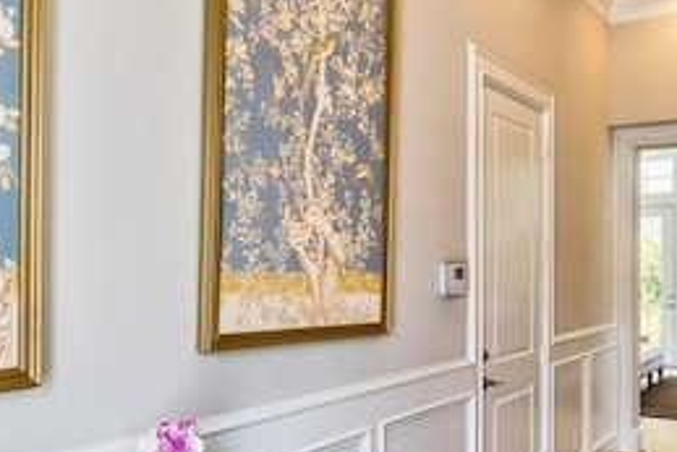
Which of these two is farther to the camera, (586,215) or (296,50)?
(586,215)

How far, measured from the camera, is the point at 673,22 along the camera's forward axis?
4.53m

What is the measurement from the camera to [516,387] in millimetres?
3455

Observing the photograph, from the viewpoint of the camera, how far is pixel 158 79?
1723 millimetres

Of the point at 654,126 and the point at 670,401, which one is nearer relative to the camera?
the point at 654,126

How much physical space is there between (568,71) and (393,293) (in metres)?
2.25

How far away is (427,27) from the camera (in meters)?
2.78

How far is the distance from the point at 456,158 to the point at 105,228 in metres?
1.67

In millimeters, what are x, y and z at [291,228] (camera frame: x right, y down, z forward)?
(-121, 9, 2068)

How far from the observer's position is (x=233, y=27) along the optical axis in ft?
6.25

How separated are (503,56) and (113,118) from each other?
7.24 ft

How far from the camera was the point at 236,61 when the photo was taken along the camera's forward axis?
1.91 metres

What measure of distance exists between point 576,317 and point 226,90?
3.01 meters

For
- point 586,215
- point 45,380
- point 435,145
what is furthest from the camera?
point 586,215

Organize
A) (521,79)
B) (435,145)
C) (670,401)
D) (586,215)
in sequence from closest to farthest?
(435,145), (521,79), (586,215), (670,401)

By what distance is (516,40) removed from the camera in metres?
3.50

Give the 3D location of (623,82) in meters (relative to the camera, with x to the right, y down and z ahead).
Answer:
(1.86, -0.93, 4.68)

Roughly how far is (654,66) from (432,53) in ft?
8.08

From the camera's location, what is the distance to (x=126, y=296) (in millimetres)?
1643

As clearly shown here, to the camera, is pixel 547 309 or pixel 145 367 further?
pixel 547 309

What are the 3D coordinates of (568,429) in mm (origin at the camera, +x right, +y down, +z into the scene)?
(1319, 1161, 4055)

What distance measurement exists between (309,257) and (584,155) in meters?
2.79

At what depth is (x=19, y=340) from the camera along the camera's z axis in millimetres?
1421
